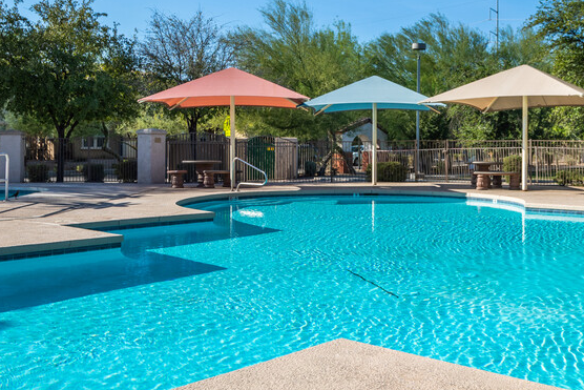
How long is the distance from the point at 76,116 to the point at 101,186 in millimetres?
5212

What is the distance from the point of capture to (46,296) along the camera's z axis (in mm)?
6716

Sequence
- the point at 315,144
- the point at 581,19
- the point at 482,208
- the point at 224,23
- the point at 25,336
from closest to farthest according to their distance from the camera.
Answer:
the point at 25,336, the point at 482,208, the point at 581,19, the point at 315,144, the point at 224,23

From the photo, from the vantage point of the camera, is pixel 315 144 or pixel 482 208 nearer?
pixel 482 208

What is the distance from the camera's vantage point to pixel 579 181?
19079 mm

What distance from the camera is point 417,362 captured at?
3.35 meters

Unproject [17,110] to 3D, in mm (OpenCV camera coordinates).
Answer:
(-9737, -3116, 22684)

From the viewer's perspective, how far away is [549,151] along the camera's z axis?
20.3 metres

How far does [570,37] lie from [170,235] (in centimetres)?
1513

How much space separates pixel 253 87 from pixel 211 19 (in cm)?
1184

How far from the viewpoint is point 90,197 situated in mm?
14773

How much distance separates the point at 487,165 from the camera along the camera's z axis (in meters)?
18.1

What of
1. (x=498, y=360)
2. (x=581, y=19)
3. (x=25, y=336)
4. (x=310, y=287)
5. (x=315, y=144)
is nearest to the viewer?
(x=498, y=360)

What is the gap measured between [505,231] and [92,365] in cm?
807

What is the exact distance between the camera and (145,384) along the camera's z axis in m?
4.34

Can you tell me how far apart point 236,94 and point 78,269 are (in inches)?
349

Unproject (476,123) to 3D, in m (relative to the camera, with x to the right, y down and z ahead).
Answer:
(8.82, -3.41, 27.03)

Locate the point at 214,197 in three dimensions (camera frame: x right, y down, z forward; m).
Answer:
(-1.85, 0.01, 15.15)

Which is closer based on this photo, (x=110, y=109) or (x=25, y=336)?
(x=25, y=336)

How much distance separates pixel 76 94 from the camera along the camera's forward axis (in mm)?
21863

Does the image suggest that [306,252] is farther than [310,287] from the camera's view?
Yes

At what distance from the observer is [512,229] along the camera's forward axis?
429 inches

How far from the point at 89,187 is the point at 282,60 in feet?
39.4
